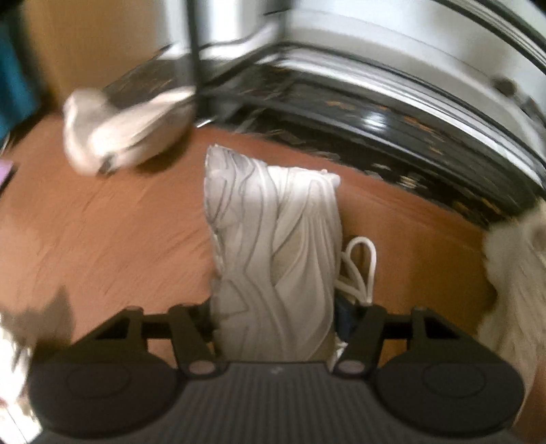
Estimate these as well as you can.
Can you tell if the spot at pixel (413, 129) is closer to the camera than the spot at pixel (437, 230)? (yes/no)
No
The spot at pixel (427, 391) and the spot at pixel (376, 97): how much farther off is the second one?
38.7 cm
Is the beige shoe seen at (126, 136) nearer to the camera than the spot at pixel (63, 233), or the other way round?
The beige shoe seen at (126, 136)
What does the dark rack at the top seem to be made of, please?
Shiny black metal
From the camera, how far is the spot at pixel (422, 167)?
25.8 cm
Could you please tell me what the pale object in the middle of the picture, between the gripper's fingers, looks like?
It looks like an off-white canvas shoe with a loose lace.
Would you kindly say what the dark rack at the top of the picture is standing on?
The dark rack appears to be standing on a brown floor.
